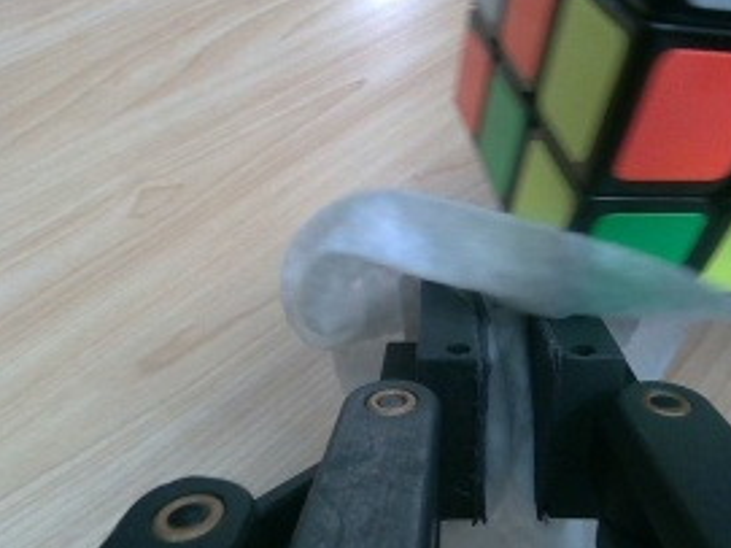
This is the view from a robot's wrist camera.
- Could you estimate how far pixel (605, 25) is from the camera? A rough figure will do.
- 8 cm.
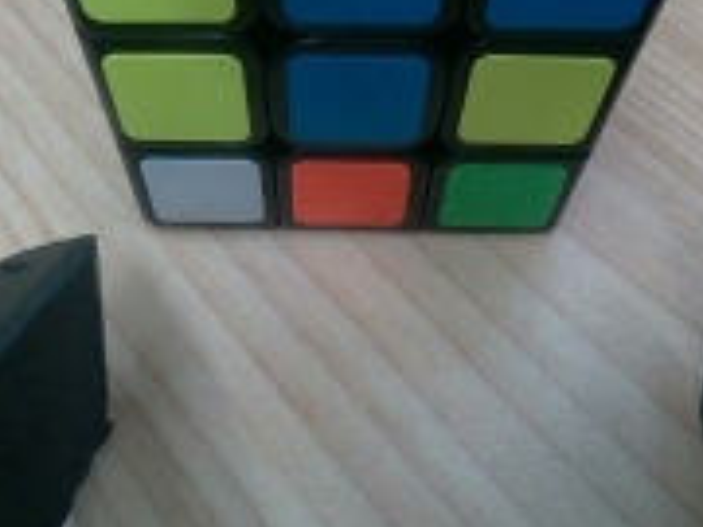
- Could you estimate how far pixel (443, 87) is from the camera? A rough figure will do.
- 9 cm.
